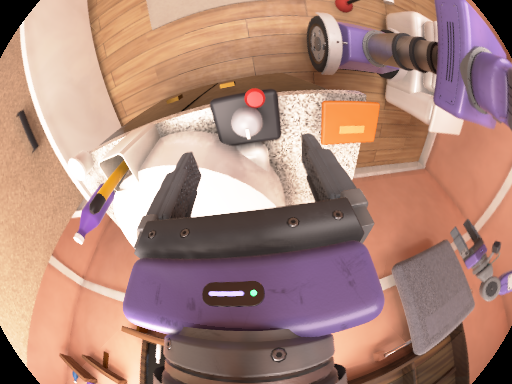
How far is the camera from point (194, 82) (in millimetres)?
909

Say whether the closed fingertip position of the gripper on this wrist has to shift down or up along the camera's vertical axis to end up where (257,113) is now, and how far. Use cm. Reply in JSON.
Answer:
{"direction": "up", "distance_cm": 9.7}

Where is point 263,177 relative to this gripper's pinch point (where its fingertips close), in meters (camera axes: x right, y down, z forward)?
(0.021, 0.005, 0.179)

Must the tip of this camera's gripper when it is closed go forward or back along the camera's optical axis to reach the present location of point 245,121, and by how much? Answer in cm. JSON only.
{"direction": "forward", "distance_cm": 11.0}

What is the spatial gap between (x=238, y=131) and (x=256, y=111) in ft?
0.148

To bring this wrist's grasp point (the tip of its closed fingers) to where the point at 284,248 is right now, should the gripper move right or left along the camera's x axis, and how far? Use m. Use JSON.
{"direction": "right", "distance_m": 0.017}

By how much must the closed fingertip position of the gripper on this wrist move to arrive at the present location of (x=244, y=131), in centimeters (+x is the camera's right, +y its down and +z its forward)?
(-1.1, -6.6, 12.2)

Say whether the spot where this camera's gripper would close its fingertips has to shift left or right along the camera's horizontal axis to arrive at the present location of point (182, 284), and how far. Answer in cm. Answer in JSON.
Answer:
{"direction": "left", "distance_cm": 1.7}

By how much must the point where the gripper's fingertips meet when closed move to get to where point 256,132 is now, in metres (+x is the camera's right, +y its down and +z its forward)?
(0.008, -0.067, 0.129)

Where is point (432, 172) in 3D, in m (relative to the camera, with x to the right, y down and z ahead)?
(1.909, -0.211, 1.180)

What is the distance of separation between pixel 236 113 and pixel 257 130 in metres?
0.045

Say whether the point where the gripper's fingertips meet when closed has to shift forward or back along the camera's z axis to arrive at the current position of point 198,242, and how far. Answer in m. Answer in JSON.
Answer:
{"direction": "back", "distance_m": 0.088}

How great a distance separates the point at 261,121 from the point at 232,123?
0.049 m

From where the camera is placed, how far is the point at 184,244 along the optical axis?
2.42 inches

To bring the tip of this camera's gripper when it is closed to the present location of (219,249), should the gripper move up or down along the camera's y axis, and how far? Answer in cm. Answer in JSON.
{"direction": "down", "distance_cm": 5.3}

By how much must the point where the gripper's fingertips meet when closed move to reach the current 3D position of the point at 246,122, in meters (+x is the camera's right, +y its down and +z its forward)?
(-0.008, -0.078, 0.111)

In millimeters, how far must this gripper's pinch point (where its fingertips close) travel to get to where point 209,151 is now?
159

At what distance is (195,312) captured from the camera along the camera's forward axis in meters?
0.041

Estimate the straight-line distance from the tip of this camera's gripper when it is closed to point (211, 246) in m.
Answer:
0.105

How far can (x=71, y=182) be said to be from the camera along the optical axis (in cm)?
72.9
